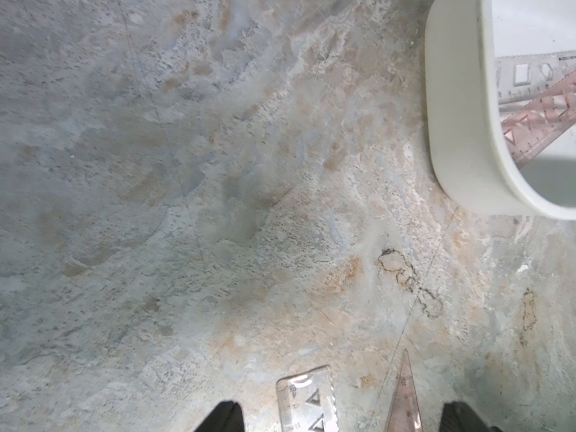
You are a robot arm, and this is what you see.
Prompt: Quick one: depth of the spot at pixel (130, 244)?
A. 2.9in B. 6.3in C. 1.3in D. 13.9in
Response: B.

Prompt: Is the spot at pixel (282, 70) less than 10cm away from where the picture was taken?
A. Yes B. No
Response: B.

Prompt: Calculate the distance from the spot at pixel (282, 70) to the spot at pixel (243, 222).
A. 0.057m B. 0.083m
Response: B.

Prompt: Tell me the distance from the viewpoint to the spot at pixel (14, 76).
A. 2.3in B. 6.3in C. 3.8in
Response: B.

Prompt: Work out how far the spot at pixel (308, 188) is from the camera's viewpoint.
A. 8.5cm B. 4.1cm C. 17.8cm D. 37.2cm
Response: C.

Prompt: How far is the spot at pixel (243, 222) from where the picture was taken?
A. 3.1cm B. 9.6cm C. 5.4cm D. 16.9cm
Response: D.

